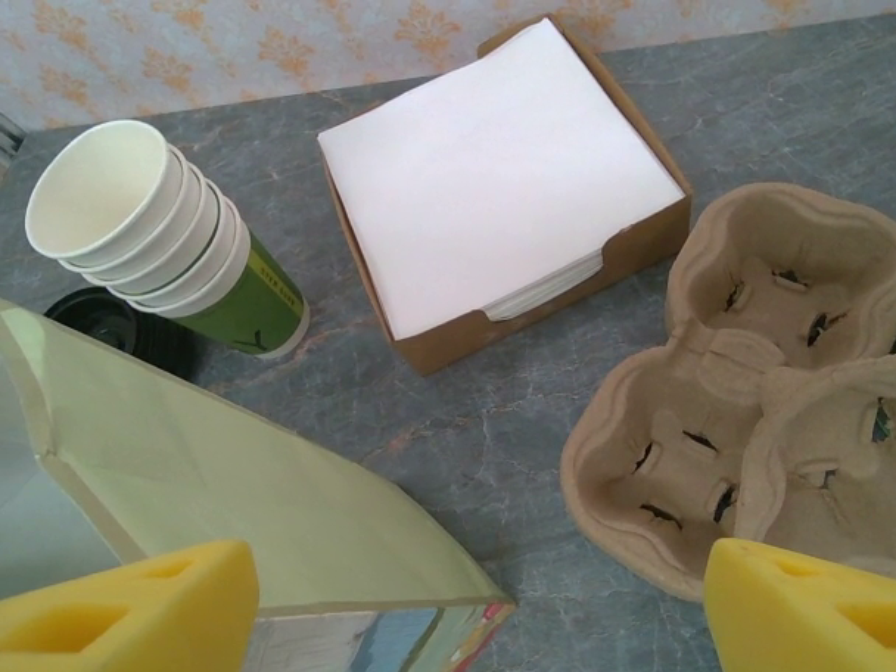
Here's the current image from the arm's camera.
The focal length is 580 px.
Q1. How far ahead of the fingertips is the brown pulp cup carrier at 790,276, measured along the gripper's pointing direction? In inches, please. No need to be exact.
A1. 9 in.

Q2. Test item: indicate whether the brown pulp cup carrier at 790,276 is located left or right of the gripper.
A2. Right, no doubt.

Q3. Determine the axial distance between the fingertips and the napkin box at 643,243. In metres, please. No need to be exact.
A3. About 0.29 m, forward only.

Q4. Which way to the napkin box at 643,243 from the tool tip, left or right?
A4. right

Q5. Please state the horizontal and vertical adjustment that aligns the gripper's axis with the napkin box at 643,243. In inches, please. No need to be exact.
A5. Shift 4 in right and 1 in down.

